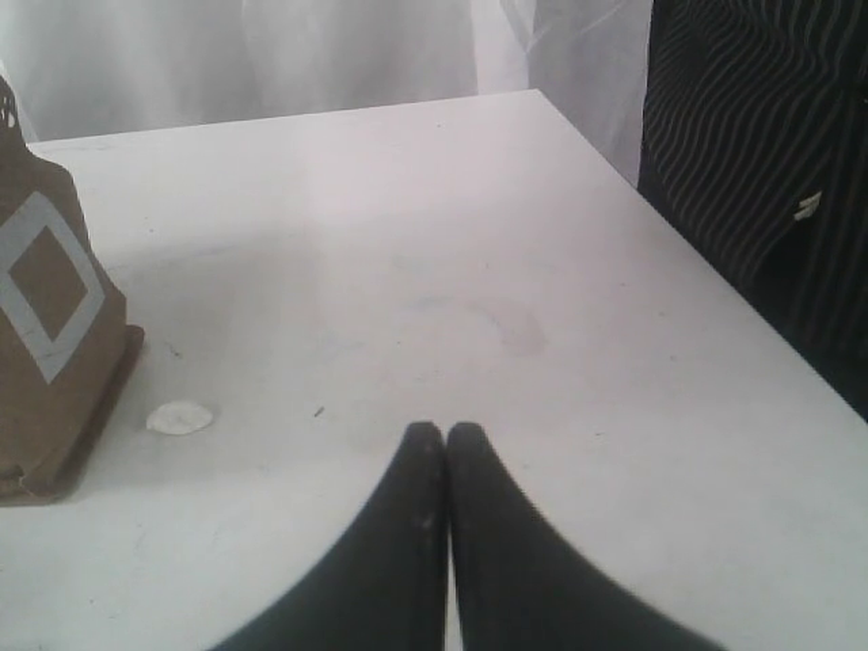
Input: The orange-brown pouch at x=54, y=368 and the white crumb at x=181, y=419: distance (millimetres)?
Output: 66
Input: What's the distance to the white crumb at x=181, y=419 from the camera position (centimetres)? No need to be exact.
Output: 35
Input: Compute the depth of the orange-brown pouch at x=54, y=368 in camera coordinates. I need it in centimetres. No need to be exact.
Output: 31
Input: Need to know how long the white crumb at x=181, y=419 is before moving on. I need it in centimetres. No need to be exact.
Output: 3
